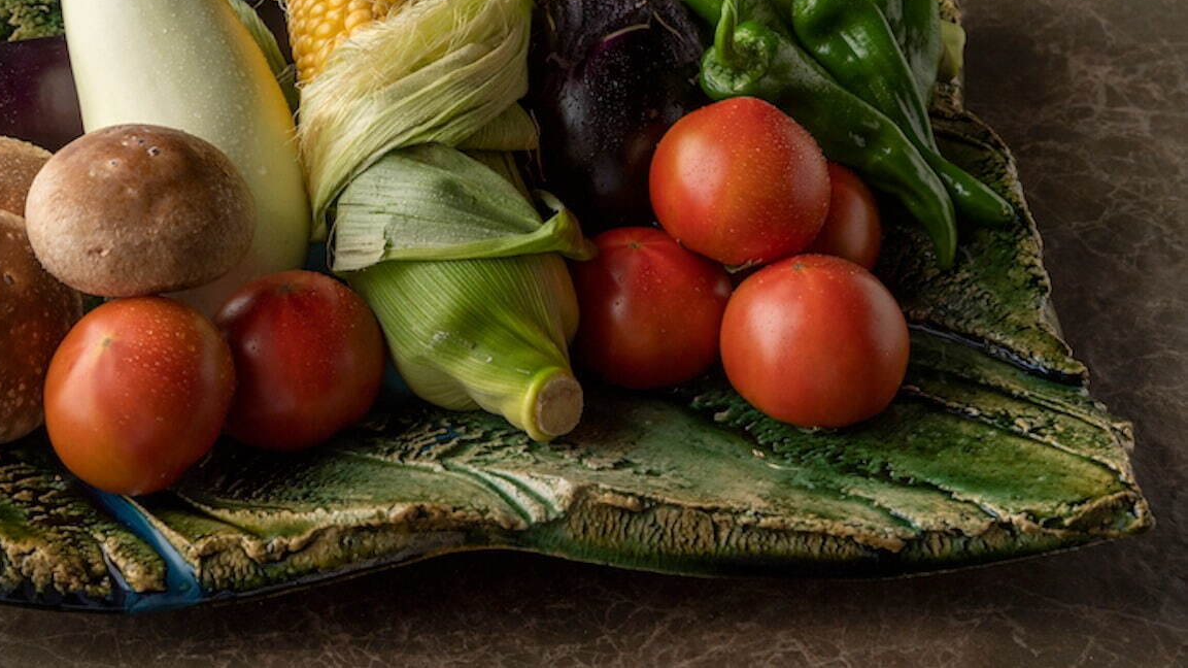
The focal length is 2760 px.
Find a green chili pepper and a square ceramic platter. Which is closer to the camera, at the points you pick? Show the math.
Green chili pepper: at (823, 114), depth ≈ 94.1 cm
Square ceramic platter: at (433, 467), depth ≈ 85.0 cm
Comparison: 85.0 < 94.1
Answer: square ceramic platter
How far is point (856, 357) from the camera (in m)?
0.85
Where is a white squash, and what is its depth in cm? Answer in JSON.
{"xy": [173, 59], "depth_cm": 92.5}
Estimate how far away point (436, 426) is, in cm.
87.3
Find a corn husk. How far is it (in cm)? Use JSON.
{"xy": [426, 67], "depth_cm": 91.0}
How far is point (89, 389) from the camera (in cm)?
81.9
